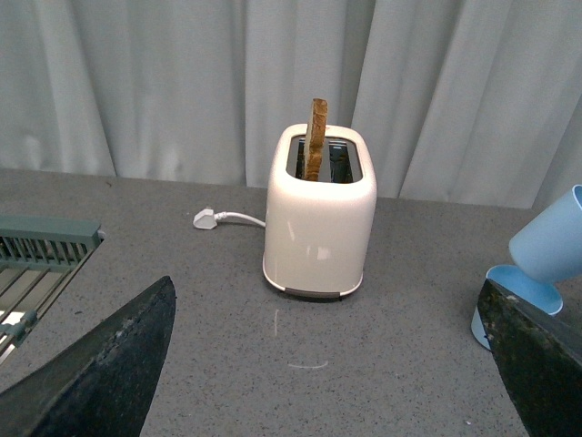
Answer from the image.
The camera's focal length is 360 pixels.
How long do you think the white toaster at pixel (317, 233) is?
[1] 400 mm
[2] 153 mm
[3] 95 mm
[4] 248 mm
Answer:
4
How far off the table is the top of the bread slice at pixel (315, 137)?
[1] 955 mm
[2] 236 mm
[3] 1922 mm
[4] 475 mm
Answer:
2
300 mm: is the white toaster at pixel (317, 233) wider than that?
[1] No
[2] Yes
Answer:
1
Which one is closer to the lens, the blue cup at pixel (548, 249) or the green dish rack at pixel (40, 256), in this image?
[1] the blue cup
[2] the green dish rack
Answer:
1
